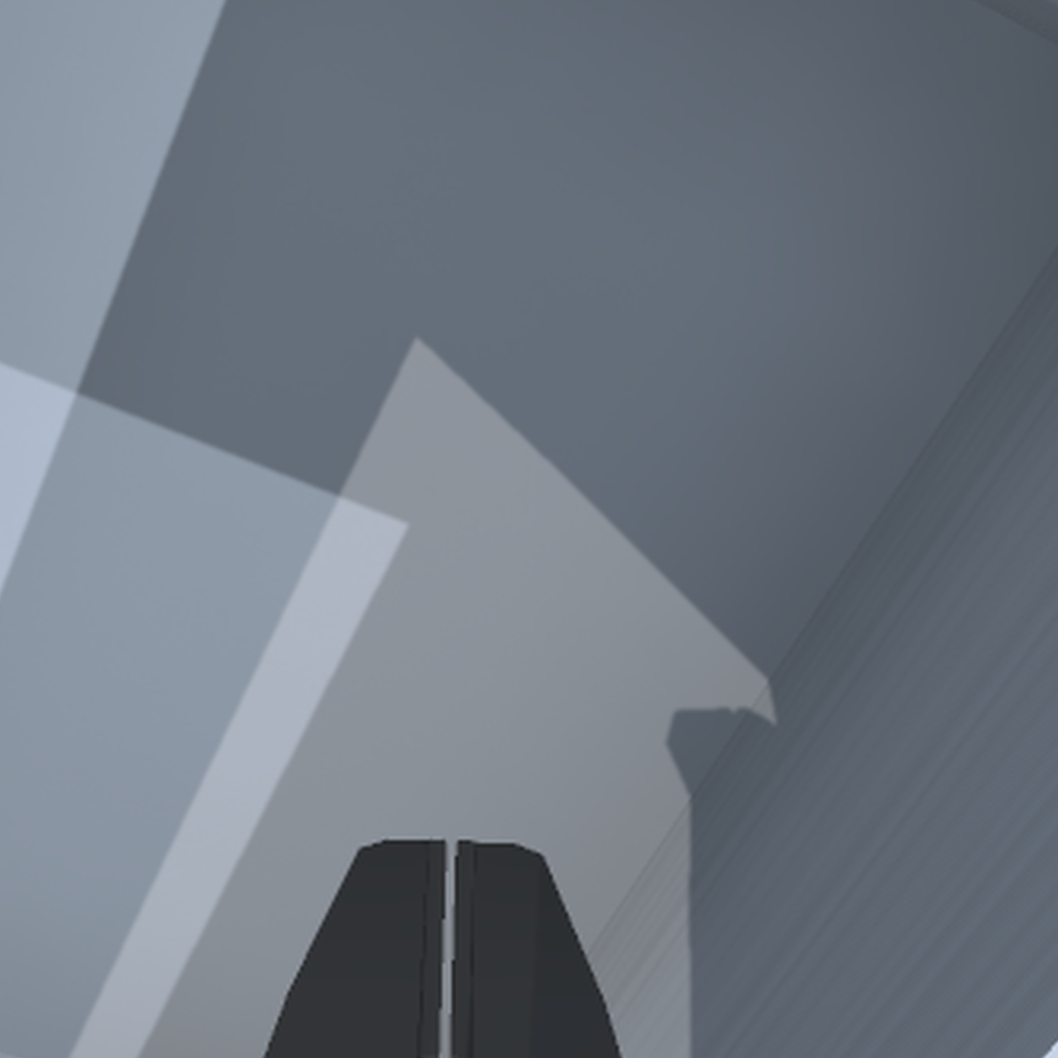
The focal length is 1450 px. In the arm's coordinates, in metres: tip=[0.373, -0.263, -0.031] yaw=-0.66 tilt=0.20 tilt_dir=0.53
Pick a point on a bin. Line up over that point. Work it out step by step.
Bin: at (399, 481)
Going straight down, the gripper lands at: (425, 552)
Gap right in the image ≈ -0.003 m
Gap up in the image ≈ 0.010 m
Image right, in the arm's axes = (cos(yaw), sin(yaw)) = (cos(-0.66), sin(-0.66)) = (0.790, -0.613)
Image up, in the arm's axes = (-sin(yaw), cos(yaw)) = (0.613, 0.790)
Move = gap right × image right + gap up × image up = -0.003 × (0.790, -0.613) + 0.010 × (0.613, 0.790) = (0.004, 0.010) m
Target = tip + move = (0.373, -0.263) + (0.004, 0.010) = (0.377, -0.253) m
Distance to move = √(0.004² + 0.010²) = 0.011 m
Already lined up (within 0.02 m)? 0.011 < 0.02, so yes
